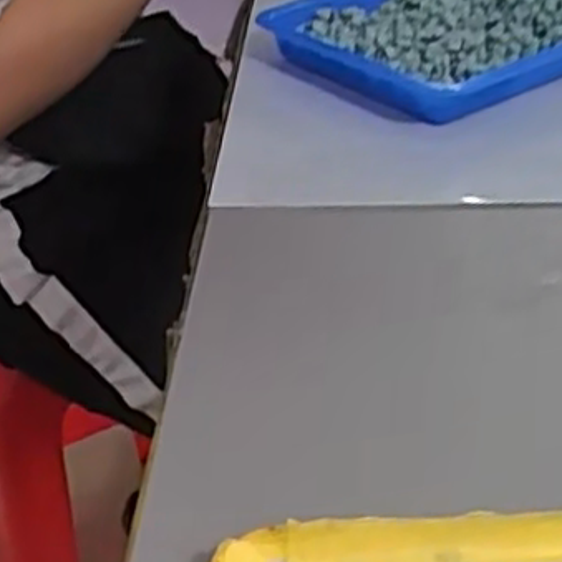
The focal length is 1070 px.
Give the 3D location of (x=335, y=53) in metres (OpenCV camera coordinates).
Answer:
(0.031, -0.130, 0.631)

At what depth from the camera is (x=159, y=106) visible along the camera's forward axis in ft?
3.105

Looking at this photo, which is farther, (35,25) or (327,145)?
(35,25)

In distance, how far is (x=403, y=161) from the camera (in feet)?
1.946

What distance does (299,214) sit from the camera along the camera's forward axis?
522mm

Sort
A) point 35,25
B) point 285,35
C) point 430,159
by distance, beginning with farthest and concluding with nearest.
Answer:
point 35,25, point 285,35, point 430,159

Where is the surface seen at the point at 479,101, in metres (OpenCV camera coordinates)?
(0.108, -0.097, 0.598)

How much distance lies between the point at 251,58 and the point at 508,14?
0.161 m

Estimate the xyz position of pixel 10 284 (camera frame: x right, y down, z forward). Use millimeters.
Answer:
(-229, 3, 907)

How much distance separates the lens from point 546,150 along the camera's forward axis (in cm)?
64.7

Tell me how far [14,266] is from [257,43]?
33.2cm

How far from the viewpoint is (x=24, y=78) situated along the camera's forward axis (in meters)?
0.834

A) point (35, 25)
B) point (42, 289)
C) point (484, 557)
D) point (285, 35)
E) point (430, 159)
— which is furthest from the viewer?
point (42, 289)

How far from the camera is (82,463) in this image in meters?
1.481

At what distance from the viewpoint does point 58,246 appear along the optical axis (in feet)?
3.119

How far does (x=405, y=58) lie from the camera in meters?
0.614

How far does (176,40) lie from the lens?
939 millimetres

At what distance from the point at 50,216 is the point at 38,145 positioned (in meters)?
0.064

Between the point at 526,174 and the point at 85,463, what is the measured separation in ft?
3.249

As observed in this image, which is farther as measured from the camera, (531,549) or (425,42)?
(425,42)

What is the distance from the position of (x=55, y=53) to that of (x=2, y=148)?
103 millimetres

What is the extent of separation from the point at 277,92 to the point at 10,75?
263 mm

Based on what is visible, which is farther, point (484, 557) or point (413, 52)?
point (413, 52)
